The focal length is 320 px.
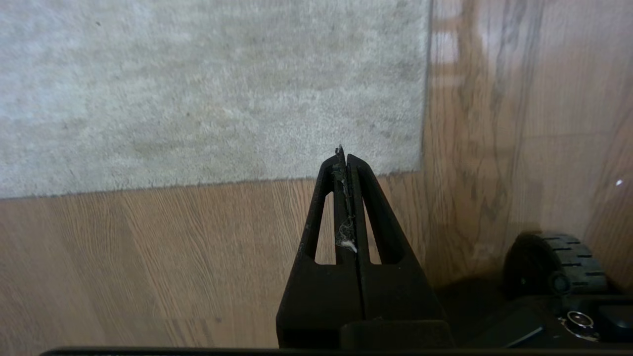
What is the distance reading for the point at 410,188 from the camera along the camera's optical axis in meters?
0.506

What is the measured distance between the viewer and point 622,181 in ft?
1.601

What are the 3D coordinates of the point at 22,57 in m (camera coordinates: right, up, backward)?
(-0.406, 0.180, -0.440)

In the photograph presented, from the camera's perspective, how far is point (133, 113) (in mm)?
464

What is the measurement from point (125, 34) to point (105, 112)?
11.8 centimetres

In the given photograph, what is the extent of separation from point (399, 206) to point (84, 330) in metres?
0.702

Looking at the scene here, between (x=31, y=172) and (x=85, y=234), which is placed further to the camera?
(x=85, y=234)

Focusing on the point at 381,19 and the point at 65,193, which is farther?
the point at 65,193

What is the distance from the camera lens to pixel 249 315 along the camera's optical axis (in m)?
0.621

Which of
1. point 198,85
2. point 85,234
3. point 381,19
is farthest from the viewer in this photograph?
point 85,234

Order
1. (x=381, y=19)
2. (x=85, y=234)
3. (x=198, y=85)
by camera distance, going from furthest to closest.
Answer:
(x=85, y=234) > (x=198, y=85) > (x=381, y=19)

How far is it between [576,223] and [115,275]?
2.704 ft

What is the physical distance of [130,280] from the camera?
1.989 ft

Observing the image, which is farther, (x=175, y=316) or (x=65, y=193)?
(x=175, y=316)

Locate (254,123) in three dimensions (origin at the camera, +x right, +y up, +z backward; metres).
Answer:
(-0.088, 0.091, -0.463)

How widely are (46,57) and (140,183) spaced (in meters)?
0.210

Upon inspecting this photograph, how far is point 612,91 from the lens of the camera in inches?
17.22

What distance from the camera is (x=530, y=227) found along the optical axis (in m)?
0.526

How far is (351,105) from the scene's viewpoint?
44.3cm

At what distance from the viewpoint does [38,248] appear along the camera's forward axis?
0.597m

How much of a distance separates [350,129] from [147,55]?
11.68 inches

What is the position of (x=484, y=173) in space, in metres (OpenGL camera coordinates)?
(0.264, 0.019, -0.492)

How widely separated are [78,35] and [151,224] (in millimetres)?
298
